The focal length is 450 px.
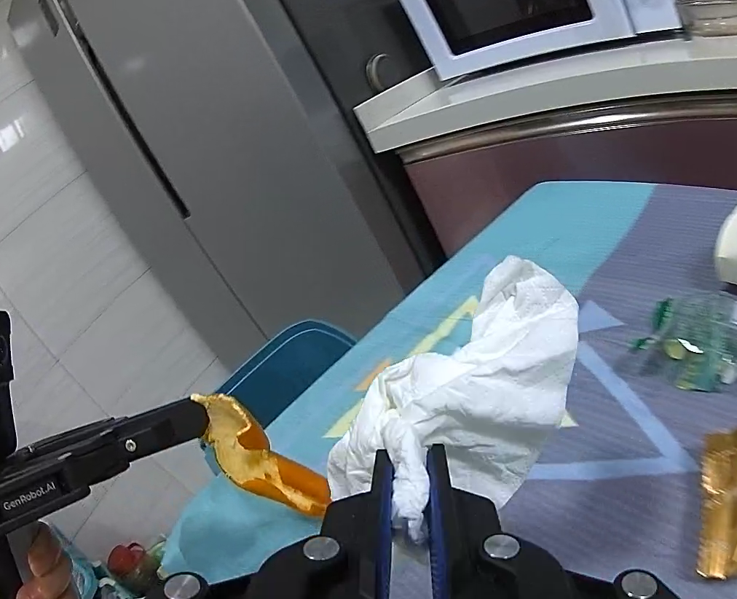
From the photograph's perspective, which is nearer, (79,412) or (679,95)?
(679,95)

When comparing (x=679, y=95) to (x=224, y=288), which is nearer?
(x=679, y=95)

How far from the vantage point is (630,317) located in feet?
0.747

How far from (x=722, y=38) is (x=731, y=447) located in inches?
25.41

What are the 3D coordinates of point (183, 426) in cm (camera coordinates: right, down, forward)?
(-8.8, 5.7, 19.0)

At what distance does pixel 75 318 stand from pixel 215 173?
736 millimetres

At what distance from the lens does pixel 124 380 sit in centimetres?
125.0

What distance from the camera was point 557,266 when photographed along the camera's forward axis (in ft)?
0.990

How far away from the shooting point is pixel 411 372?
127mm

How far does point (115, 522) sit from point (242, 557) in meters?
1.339

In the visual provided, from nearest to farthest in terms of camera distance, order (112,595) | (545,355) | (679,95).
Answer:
(545,355) → (679,95) → (112,595)

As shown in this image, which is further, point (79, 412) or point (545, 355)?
point (79, 412)

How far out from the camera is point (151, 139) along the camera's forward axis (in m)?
0.855

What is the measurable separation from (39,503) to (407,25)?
94.3cm

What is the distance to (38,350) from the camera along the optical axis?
1052 mm

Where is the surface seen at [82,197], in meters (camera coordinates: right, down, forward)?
(-0.885, -0.337, 1.155)

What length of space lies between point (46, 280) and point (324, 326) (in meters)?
1.078

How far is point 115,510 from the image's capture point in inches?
45.94

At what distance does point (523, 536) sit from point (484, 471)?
71 mm

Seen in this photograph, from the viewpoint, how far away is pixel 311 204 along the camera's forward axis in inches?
28.71

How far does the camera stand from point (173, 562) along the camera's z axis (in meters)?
0.246

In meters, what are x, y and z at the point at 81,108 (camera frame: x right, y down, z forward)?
(-0.757, -0.522, 0.921)

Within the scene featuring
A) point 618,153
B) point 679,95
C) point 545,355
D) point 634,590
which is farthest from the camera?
point 618,153
